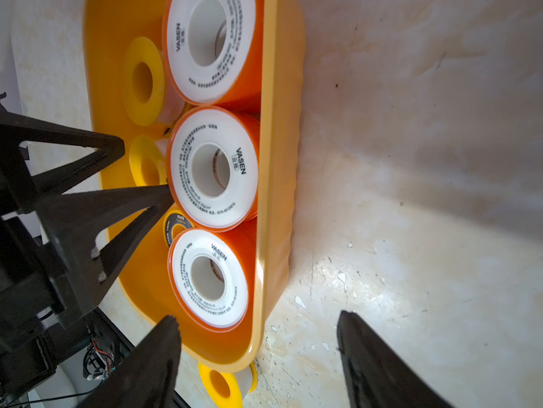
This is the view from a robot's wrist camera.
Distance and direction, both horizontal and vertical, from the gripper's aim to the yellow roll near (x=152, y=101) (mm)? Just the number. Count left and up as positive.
83, 71
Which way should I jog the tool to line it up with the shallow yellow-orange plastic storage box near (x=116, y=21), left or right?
left
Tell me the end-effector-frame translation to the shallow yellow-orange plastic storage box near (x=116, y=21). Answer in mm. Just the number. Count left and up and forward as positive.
111, 122, 147
